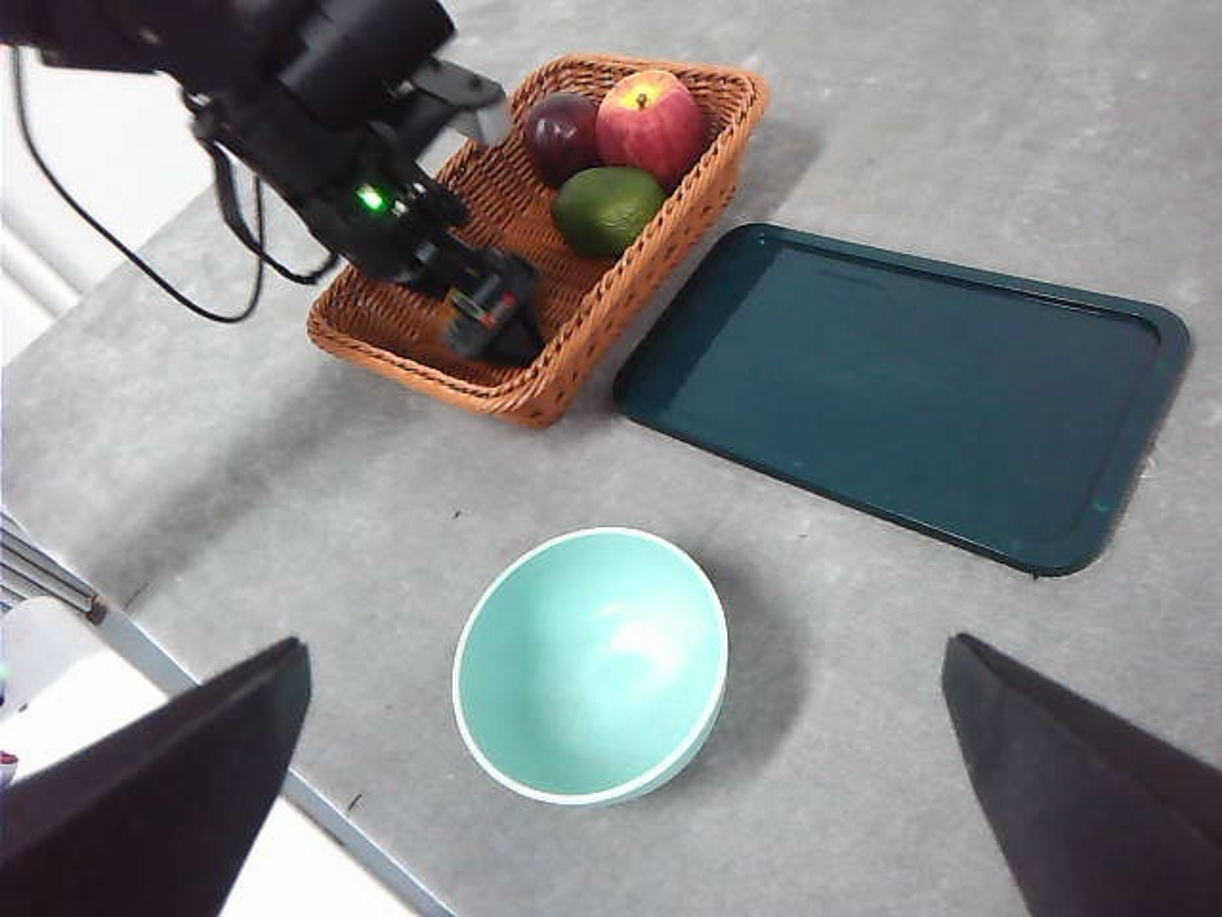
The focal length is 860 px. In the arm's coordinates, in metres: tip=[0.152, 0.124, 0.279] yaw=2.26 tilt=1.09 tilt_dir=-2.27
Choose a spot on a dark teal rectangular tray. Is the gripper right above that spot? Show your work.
Dark teal rectangular tray: at (900, 390)
Spot straight below the gripper: below the picture
Gap right in the picture ≈ 0.068 m
Gap up in the picture ≈ 0.257 m
Picture right, in the arm's axes = (cos(yaw), sin(yaw)) = (cos(2.26), sin(2.26)) = (-0.636, 0.772)
Picture up, in the arm's axes = (-sin(yaw), cos(yaw)) = (-0.772, -0.636)
Move = gap right × picture right + gap up × picture up = 0.068 × (-0.636, 0.772) + 0.257 × (-0.772, -0.636) = (-0.242, -0.111) m
Goal = tip + move = (0.152, 0.124) + (-0.242, -0.111) = (-0.090, 0.013) m
Distance to move = √((-0.242)² + (-0.111)²) = 0.266 m
Lined up (within 0.02 m)? 0.266 ≥ 0.02, so no
